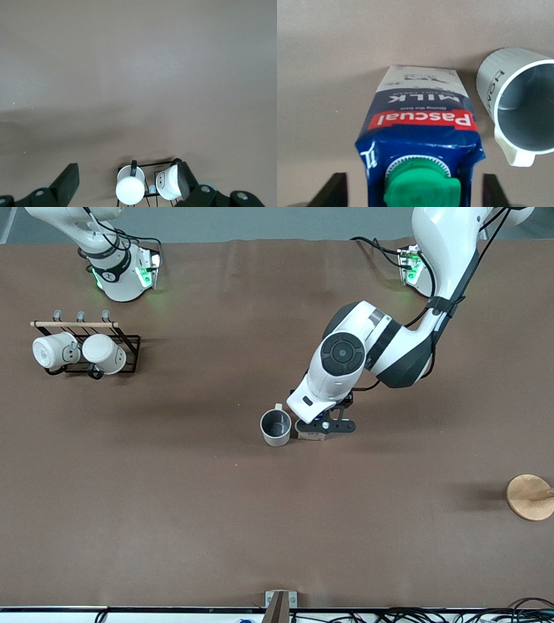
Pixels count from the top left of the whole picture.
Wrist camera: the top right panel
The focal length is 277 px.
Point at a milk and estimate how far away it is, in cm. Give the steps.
Pixel: (418, 152)
Endpoints: (363, 161), (480, 161)
Apparent size = 480 - 363 = 117 px
Actual size: about 5.6 cm
Distance = focal length * actual size / apparent size = 277 * 5.6 / 117 = 13.3 cm
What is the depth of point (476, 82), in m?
0.312
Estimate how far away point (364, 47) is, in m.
0.298
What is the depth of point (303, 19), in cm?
28.9
